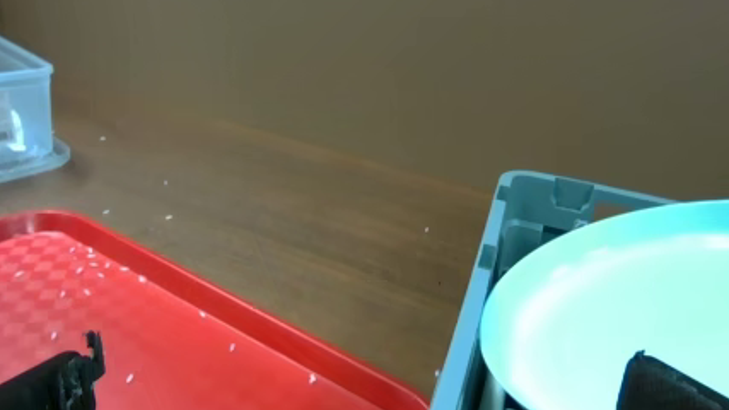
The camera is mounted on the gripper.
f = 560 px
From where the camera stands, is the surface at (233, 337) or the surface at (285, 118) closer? The surface at (233, 337).
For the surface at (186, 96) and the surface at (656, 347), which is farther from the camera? The surface at (186, 96).
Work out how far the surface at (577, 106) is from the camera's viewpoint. Around 0.571 m.
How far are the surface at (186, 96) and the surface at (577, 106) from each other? Around 0.533 m.
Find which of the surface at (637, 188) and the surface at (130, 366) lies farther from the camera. The surface at (637, 188).
